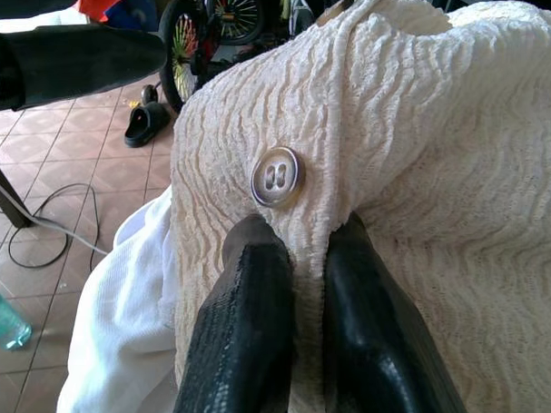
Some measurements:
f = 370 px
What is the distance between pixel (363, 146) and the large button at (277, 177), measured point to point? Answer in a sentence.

The actual distance between pixel (363, 146) and the large button at (277, 177) is close to 20 millimetres.

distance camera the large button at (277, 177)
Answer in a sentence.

Seen from the camera, the large button at (277, 177) lies at a depth of 79 millimetres.

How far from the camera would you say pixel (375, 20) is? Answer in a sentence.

From the look of it, pixel (375, 20) is 91 millimetres from the camera.

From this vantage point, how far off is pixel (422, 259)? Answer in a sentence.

From the look of it, pixel (422, 259) is 99 millimetres from the camera.

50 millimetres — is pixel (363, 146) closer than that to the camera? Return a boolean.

false

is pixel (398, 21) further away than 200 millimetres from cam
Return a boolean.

false

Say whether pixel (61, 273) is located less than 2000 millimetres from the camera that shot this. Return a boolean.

true

